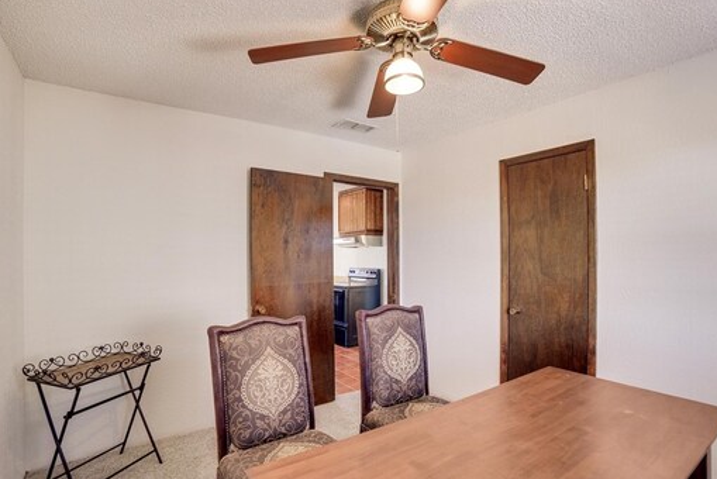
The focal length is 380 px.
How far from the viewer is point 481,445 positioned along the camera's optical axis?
3.87 feet

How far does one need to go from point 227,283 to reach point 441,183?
2.14 meters

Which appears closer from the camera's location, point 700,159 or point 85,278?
point 700,159

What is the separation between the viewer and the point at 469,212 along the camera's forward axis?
3.36 metres

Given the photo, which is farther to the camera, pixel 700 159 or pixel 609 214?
pixel 609 214

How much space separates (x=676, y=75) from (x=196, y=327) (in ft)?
11.7

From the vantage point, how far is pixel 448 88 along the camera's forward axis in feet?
8.44

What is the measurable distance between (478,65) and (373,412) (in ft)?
5.86

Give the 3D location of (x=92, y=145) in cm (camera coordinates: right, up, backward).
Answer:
(-177, 62, -263)

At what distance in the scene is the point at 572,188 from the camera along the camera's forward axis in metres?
2.66

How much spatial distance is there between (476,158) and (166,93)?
245 centimetres

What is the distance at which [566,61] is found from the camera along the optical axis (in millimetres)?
2214

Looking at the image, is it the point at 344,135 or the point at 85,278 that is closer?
the point at 85,278

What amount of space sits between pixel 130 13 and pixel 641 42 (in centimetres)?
255

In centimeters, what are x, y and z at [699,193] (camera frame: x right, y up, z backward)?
(192, 25, -207)

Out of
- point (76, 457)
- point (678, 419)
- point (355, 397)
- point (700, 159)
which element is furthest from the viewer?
point (355, 397)

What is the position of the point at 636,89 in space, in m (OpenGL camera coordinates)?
(1.75, 0.94, -2.37)

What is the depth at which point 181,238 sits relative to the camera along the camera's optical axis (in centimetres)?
290

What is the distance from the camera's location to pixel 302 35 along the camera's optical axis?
2.00m

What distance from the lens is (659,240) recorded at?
221 cm

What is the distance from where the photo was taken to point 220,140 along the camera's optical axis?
3.09 m

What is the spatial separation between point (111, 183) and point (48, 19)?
1.05 metres

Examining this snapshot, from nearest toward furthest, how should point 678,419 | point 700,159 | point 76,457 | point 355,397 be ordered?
point 678,419
point 700,159
point 76,457
point 355,397
